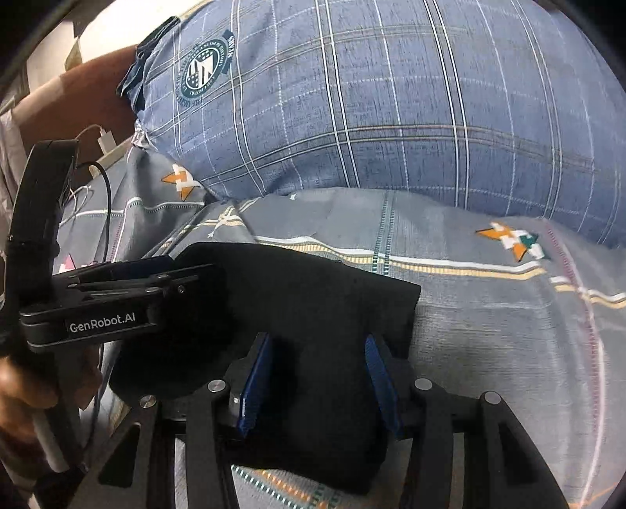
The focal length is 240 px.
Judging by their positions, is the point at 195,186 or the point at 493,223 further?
the point at 195,186

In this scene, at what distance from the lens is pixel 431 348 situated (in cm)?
14.4

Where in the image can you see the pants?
(313,298)

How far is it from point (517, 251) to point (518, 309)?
0.272ft

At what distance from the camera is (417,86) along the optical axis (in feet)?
0.69

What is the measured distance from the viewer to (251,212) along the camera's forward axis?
1.117 ft

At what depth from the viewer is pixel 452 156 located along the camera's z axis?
0.24 meters

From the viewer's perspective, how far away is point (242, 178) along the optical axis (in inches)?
14.89

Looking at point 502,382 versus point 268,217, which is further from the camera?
point 268,217

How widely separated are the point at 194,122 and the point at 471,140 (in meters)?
0.45

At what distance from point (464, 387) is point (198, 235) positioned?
1.223ft

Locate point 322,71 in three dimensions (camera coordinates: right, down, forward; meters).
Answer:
(0.011, -0.279, 0.240)

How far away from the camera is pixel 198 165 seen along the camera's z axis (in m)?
0.38

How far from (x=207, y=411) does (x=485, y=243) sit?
26.8 centimetres

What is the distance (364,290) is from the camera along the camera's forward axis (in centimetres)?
12.6

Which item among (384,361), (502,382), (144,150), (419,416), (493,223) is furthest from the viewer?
(144,150)

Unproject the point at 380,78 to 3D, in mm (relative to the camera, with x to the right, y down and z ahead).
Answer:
(85, -252, 222)

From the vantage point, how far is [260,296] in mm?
151
